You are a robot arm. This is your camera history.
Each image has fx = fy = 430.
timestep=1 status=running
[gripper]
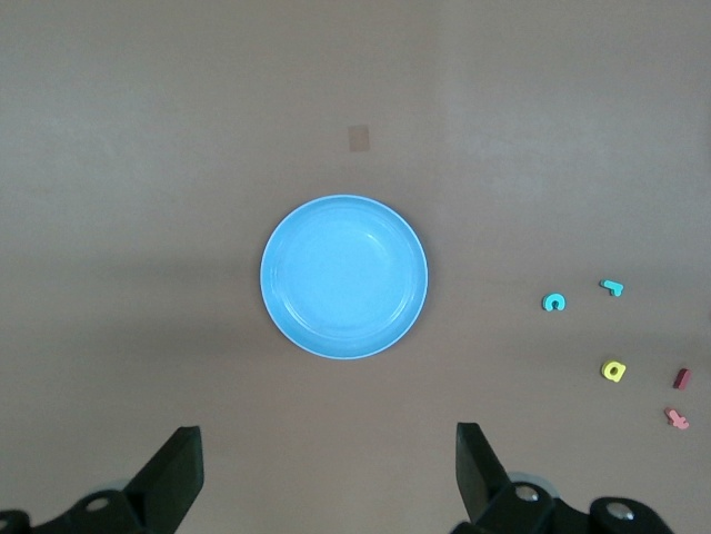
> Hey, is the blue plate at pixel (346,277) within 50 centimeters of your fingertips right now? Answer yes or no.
yes
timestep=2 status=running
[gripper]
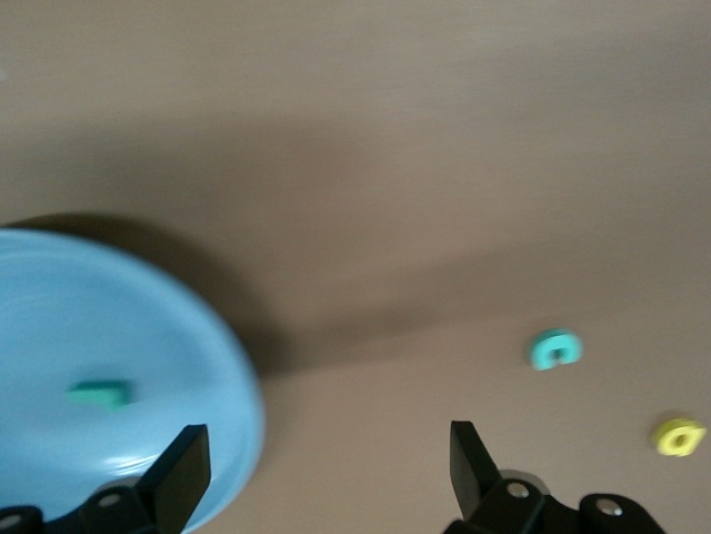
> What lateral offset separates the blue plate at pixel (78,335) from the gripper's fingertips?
The side offset from the fingertips to the blue plate at pixel (78,335) works out to 13.3 centimeters to the left.
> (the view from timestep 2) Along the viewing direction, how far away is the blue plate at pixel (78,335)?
The distance from the camera to the blue plate at pixel (78,335) is 21.8 centimeters.
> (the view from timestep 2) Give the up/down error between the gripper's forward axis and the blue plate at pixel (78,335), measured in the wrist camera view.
Seen from the wrist camera, the blue plate at pixel (78,335) sits off the gripper axis vertically, at 2.5 centimeters up.
